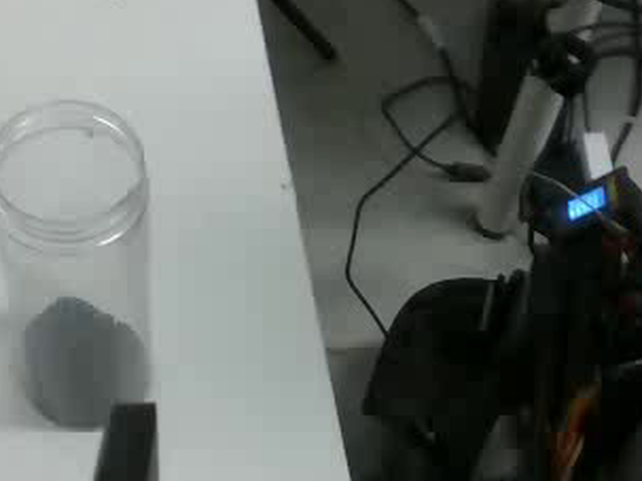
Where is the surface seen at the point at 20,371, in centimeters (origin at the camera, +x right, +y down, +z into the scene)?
(-15.3, 6.7, 64.2)

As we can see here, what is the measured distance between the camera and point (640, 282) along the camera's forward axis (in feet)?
3.183

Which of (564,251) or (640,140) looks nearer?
(564,251)

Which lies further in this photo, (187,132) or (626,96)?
(626,96)

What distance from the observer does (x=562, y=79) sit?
0.979 m

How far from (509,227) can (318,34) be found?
1.056 ft

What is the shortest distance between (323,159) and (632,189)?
0.461 meters

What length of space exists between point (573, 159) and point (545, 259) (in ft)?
1.278

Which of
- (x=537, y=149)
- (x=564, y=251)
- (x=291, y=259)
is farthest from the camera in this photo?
(x=537, y=149)

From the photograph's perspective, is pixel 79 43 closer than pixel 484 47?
Yes

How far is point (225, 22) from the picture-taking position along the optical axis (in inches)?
31.12

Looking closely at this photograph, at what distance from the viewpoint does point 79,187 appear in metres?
0.501

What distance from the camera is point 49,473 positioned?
613 millimetres

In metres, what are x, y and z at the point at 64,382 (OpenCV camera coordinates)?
(-0.119, 0.066, 0.588)

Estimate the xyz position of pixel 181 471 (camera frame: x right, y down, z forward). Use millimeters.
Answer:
(-69, 114, 623)

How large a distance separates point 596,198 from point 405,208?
400 millimetres

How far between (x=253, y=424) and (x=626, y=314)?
16.52 inches

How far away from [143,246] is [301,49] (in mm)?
1001

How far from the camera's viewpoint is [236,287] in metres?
0.686

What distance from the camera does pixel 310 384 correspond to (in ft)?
2.161

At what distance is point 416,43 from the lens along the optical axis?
1536mm

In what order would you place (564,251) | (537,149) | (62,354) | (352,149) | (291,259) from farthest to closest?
(352,149) > (537,149) > (564,251) > (291,259) > (62,354)

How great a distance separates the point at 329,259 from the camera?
136.5cm
